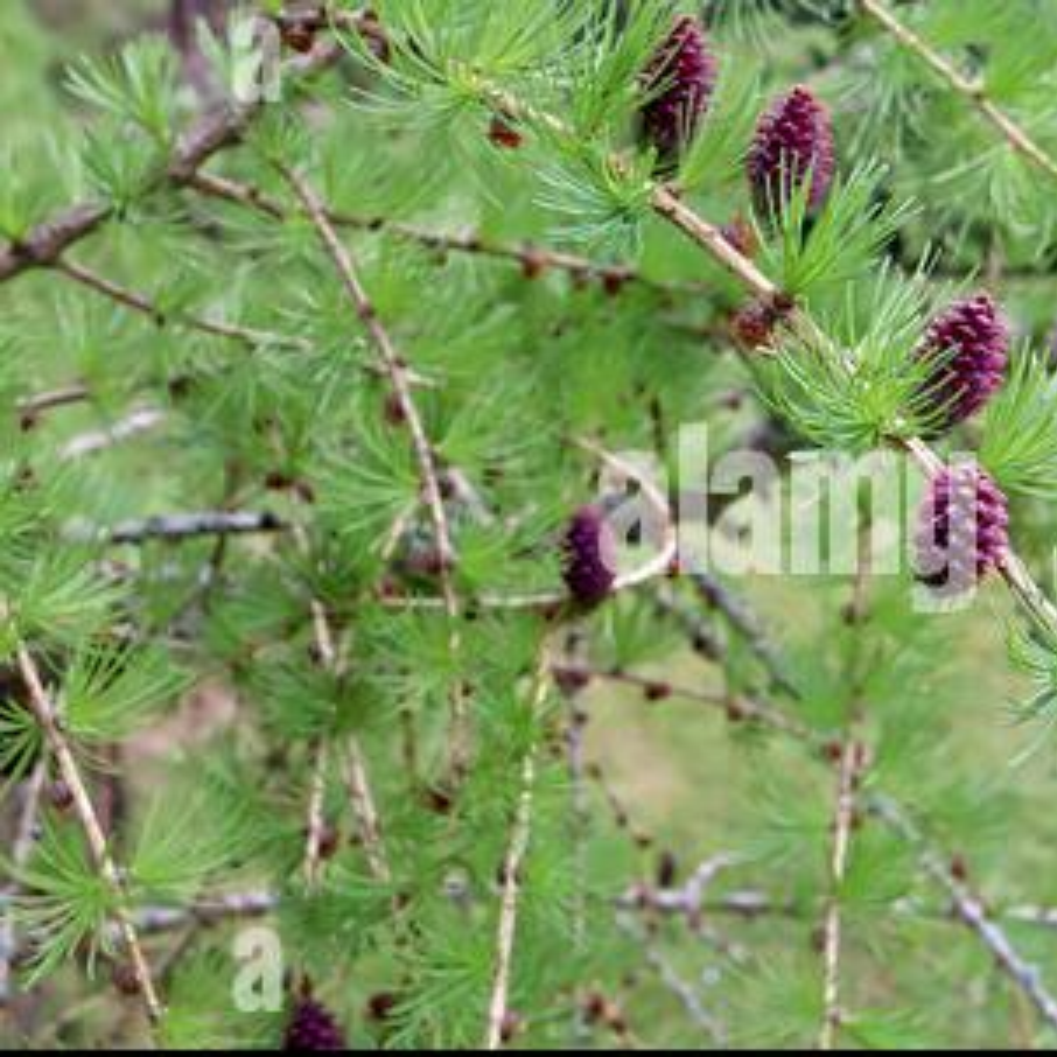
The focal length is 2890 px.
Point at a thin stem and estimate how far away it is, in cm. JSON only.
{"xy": [411, 425], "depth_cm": 61.0}
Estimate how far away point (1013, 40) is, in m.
0.62
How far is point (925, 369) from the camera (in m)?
0.47
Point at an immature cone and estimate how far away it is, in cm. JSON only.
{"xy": [677, 89], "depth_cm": 51.2}
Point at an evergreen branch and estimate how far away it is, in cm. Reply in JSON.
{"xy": [1020, 589], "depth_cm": 45.7}
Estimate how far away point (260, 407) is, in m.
0.70
